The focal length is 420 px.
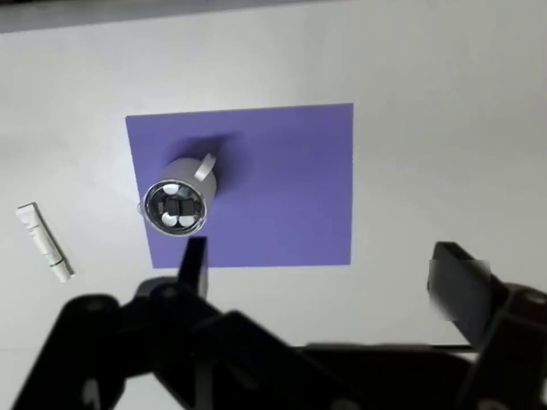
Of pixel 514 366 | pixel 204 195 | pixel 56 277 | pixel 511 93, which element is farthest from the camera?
pixel 56 277

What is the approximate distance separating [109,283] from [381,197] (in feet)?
1.558

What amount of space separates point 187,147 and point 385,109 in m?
0.285

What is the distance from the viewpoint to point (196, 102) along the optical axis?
583mm

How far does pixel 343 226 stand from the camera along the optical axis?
660 mm

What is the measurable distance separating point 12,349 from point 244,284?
48.1 centimetres

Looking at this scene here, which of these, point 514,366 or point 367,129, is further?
point 367,129

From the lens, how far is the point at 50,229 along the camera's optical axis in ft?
2.186

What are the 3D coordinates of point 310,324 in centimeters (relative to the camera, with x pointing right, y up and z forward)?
(6.3, -20.9, 73.7)

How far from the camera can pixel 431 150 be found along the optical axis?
1.999 feet

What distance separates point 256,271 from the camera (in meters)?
0.695

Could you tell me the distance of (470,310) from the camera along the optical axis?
0.455 feet

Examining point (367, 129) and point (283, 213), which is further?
point (283, 213)

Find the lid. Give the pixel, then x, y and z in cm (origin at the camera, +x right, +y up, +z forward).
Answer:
[176,208], at (-12.9, -0.4, 54.5)

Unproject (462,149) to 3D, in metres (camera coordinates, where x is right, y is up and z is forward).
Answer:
(0.264, 0.078, 0.608)

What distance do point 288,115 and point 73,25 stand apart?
31.4cm

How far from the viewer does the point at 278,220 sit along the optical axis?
656 mm

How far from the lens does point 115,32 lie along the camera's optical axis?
54.7 cm
